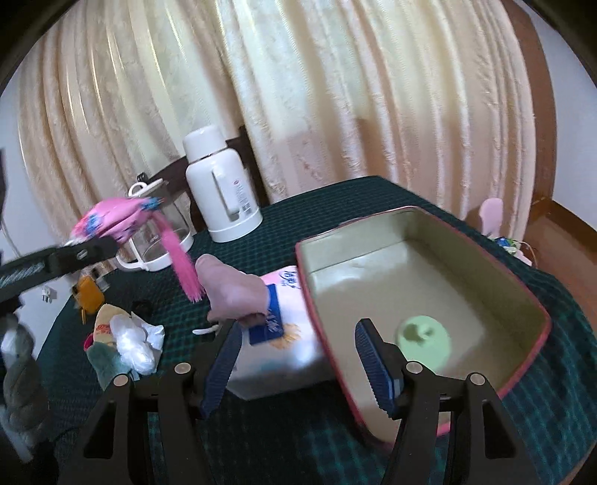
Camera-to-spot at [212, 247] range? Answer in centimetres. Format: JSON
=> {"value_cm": 47}
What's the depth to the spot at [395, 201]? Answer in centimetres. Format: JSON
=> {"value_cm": 43}
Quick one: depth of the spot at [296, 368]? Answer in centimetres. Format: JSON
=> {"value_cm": 16}
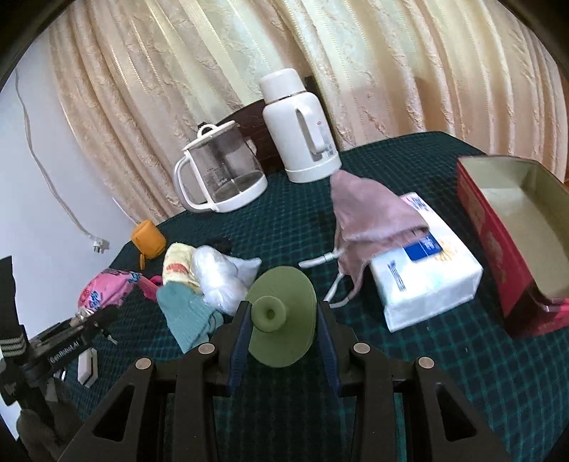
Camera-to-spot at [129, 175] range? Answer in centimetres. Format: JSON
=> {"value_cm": 64}
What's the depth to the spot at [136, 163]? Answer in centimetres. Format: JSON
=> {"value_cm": 61}
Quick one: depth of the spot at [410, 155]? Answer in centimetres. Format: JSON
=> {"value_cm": 37}
